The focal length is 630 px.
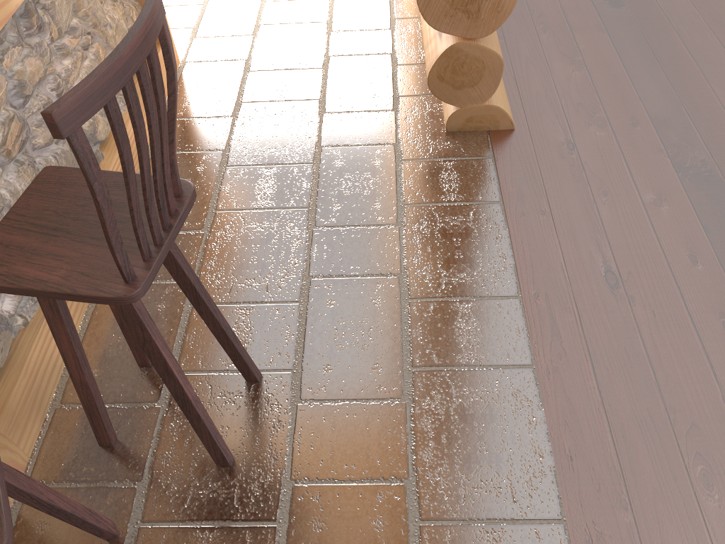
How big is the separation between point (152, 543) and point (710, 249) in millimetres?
2224

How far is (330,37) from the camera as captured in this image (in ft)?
12.0

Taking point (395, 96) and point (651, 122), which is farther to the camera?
point (395, 96)

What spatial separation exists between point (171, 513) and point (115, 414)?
1.38 feet

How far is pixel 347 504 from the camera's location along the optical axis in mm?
1851

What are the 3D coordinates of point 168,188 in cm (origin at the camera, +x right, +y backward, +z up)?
(-43, -140, 19)

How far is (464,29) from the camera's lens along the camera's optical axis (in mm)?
2625

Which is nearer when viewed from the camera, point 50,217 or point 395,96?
point 50,217

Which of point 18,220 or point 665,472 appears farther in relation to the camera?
point 665,472

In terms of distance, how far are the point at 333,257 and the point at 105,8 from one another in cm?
157

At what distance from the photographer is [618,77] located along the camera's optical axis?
3236 mm

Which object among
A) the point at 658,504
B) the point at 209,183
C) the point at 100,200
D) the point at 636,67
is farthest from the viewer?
the point at 636,67

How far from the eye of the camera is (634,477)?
1.86 meters

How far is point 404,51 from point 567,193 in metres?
1.38

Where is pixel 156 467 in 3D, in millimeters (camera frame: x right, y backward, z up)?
(-642, -1960, -609)

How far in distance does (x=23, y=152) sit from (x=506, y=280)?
1782 mm

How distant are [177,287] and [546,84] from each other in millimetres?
2109

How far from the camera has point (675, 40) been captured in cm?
344

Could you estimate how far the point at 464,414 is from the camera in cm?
203

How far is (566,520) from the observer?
1.79m

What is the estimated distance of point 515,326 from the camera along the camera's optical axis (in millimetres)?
2239

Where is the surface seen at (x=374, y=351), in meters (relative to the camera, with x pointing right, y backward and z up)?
(0.04, -2.20, -0.28)

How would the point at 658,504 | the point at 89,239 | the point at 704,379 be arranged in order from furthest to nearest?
the point at 704,379, the point at 658,504, the point at 89,239
